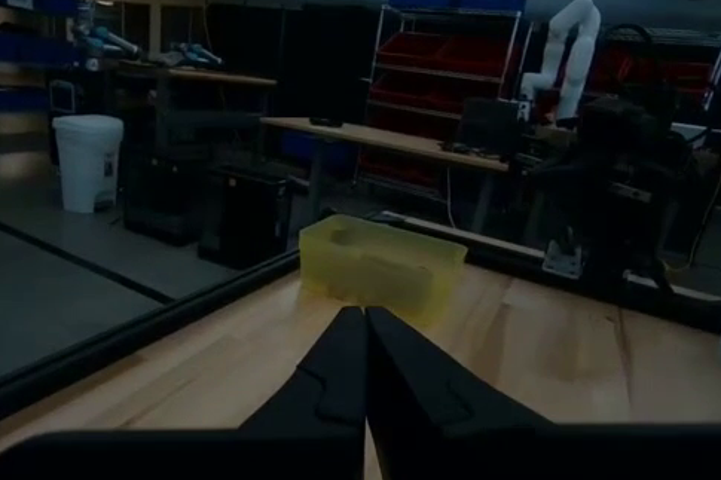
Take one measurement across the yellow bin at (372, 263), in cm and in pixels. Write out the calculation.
True span ≈ 17.7 cm
Edges: (299, 247), (452, 287)
Span in pixels = √((452 - 299)² + (287 - 247)²) = 158 px
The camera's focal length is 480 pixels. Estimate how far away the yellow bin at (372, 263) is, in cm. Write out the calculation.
Distance from the camera = focal length × true span / span in pixels = 480 × 17.7 / 158 = 53.8 cm
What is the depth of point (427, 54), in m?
3.788
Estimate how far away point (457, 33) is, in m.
3.731
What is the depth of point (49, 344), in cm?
178.2
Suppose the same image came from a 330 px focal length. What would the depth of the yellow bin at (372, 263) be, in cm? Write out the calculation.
Distance from the camera = focal length × true span / span in pixels = 330 × 17.7 / 158 = 37.0 cm
